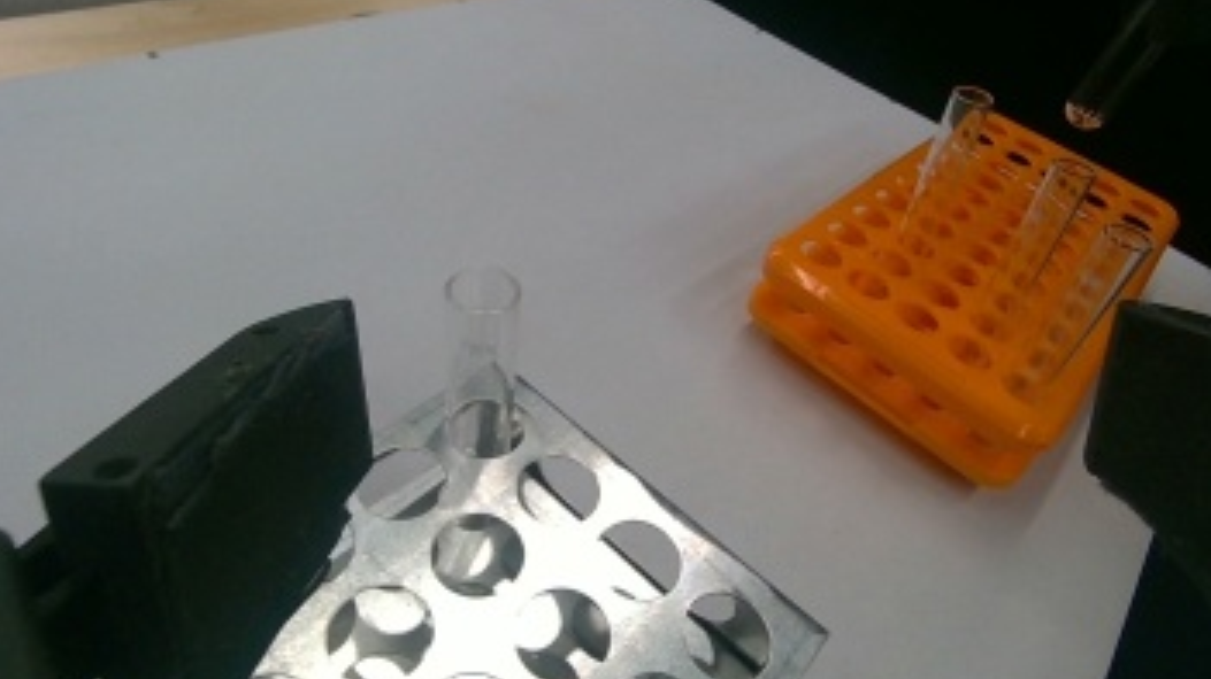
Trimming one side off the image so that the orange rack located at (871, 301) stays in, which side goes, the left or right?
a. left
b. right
a. left
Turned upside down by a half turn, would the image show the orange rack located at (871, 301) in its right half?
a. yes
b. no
b. no
